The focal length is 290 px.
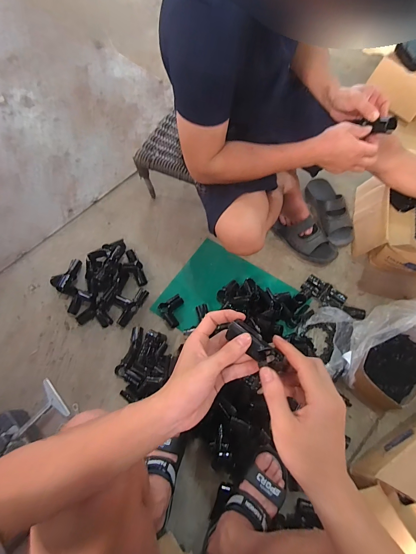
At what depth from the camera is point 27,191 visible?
44.13 inches

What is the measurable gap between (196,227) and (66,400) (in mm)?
663

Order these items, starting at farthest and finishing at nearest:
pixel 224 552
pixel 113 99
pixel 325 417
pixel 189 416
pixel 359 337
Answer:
pixel 113 99, pixel 359 337, pixel 224 552, pixel 189 416, pixel 325 417

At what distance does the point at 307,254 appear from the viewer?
962 mm

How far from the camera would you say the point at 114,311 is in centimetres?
91.0

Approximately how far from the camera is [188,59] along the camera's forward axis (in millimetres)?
527

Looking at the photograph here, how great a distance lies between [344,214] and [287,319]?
426mm

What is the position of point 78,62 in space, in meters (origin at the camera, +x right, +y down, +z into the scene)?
(-0.635, -1.054, 1.441)

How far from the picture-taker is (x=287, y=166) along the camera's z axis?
2.110 feet

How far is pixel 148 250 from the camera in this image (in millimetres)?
998

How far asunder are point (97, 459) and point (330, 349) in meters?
0.71

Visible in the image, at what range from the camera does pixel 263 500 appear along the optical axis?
0.64 meters

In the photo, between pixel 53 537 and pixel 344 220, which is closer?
pixel 53 537

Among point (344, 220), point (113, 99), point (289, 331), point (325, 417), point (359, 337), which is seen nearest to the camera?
point (325, 417)

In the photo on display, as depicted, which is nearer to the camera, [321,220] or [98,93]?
[321,220]

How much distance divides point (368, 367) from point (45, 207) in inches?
46.77

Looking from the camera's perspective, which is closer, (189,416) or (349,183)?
(189,416)

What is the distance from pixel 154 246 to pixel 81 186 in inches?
15.61

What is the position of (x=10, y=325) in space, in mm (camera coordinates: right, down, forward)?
(-606, 148, 897)

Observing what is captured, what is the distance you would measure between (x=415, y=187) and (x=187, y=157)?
0.69m

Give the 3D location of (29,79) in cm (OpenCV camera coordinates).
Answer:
(-85.2, -94.6, 140.1)

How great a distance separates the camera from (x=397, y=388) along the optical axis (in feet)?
2.51

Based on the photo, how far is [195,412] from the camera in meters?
0.35
